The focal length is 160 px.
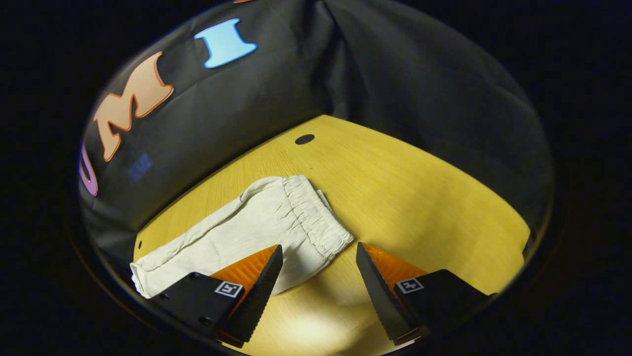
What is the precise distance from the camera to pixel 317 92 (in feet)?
1.510

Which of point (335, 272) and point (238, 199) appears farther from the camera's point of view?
point (238, 199)

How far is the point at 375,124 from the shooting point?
59.3 cm

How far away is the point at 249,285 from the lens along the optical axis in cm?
7.5

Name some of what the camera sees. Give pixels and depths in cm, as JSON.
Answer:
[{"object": "trousers", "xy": [247, 232], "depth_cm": 21.3}, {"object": "table", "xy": [420, 187], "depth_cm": 19.5}]

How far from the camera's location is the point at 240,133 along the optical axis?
1.417 ft

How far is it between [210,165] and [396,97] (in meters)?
0.711

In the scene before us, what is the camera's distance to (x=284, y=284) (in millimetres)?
141

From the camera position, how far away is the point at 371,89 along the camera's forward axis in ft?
1.630

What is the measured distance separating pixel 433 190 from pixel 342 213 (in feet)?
0.463

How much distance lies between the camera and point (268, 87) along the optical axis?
0.381 m

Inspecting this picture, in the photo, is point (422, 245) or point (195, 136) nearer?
point (422, 245)

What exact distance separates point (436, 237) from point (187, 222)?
0.494 meters

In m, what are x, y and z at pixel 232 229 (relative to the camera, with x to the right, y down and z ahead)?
(-0.138, 0.087, 0.222)

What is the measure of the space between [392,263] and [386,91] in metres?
0.620

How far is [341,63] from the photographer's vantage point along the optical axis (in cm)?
42.3

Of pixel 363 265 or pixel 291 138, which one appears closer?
pixel 363 265

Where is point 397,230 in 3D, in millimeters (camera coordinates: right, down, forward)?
(96, 66, 163)
